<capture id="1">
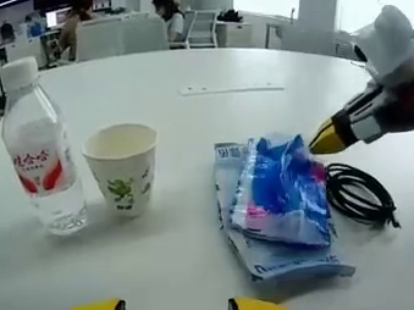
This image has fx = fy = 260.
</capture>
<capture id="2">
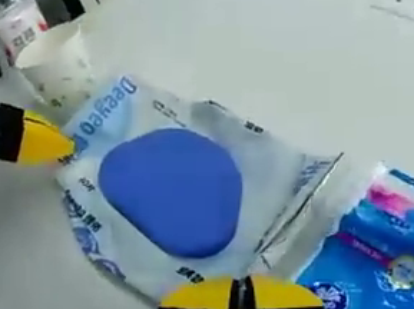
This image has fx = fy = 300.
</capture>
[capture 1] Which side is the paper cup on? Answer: left
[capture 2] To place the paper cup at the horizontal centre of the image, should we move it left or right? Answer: right
